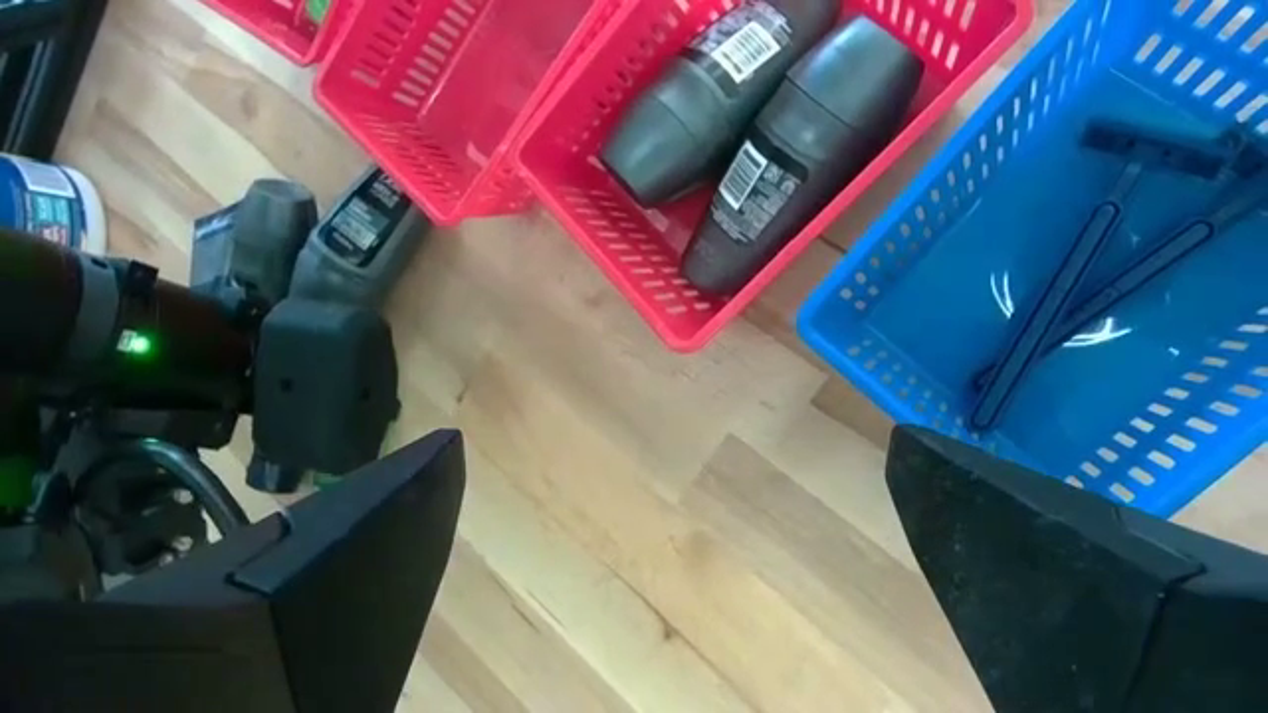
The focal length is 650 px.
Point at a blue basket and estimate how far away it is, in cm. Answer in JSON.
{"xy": [1134, 418], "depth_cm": 21.7}
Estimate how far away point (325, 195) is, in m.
0.379
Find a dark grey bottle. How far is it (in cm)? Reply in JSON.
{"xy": [829, 119], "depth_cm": 22.2}
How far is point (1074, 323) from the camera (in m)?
0.216
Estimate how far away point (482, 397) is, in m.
0.334
